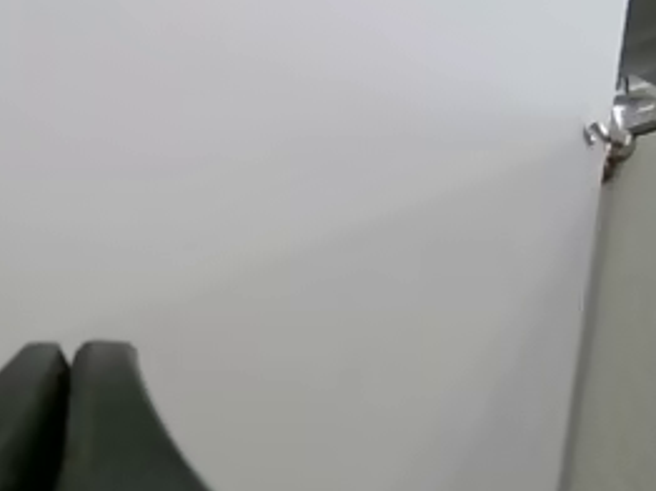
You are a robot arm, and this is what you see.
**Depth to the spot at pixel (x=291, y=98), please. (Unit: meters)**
0.583 m

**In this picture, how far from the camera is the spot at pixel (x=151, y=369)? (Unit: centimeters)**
52.6 cm

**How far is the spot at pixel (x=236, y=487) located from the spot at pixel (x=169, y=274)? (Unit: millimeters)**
121 mm

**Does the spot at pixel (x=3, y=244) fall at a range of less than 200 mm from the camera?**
no

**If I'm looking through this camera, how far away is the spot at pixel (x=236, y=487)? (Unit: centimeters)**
54.5 cm

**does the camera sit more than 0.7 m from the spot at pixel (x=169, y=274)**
no

